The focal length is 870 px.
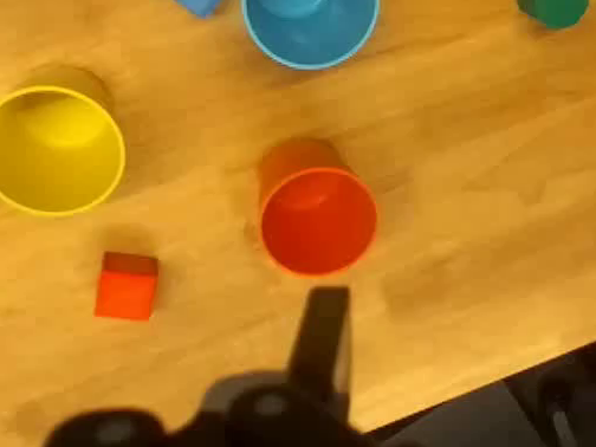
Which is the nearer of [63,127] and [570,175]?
[63,127]

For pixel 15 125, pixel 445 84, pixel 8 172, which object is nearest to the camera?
pixel 8 172

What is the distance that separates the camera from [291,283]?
26.17 inches

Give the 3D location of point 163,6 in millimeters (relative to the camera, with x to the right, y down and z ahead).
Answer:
(-83, -138, 565)

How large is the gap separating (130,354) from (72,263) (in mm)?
86

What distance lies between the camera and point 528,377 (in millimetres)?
1612

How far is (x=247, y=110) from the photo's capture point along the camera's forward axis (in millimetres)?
601

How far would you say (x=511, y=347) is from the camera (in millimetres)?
719

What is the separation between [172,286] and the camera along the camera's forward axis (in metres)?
0.65

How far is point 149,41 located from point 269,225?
140mm

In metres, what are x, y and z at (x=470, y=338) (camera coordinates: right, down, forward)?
(0.143, 0.096, 0.710)

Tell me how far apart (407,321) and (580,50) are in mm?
251

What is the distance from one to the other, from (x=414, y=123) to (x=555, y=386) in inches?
44.26

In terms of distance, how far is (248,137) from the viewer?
2.000 feet

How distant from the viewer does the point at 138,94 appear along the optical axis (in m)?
0.59

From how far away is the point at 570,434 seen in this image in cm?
156.4

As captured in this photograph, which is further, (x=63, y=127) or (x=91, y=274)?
(x=91, y=274)

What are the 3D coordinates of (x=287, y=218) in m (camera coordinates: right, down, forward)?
(-0.006, -0.004, 0.621)

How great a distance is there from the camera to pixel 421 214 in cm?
65.4

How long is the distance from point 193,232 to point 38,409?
0.18 meters

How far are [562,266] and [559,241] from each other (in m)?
0.02

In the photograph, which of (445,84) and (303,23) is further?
(445,84)

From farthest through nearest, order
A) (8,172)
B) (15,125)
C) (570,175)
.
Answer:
(570,175) > (15,125) > (8,172)
